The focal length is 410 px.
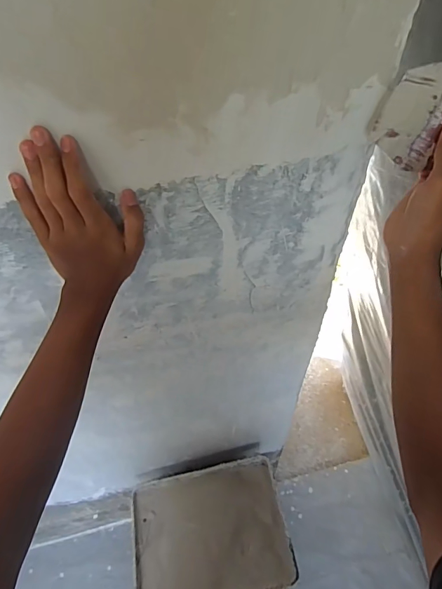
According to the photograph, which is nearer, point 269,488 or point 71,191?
point 71,191

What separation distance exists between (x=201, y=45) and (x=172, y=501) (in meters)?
0.994

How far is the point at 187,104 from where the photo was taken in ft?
1.131

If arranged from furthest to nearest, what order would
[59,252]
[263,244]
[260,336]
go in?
[260,336]
[263,244]
[59,252]

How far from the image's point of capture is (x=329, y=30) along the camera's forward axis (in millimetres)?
312

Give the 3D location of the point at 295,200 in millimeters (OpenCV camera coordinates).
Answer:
(84, -105, 447)

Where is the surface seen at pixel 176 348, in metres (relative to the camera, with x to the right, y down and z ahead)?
(-0.067, 0.081, 0.626)

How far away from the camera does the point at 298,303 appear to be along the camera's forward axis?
0.604 m

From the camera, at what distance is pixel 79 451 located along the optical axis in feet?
2.729

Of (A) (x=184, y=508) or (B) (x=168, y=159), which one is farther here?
(A) (x=184, y=508)

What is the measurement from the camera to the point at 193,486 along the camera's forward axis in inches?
40.45

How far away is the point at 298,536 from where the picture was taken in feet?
4.445

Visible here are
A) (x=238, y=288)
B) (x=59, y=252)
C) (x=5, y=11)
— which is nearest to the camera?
(x=5, y=11)

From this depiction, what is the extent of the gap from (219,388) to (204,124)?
1.733 feet

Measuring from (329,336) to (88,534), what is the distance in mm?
1145

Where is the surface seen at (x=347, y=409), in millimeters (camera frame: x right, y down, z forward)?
(514, 463, 1637)

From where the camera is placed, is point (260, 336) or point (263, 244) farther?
point (260, 336)

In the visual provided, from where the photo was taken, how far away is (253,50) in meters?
0.319

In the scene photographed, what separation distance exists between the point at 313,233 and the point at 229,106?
7.82 inches

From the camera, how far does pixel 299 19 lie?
30.4 centimetres

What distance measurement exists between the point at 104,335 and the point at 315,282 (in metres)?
0.302

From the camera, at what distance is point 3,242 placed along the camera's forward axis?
41.9cm

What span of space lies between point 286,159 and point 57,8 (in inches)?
8.83
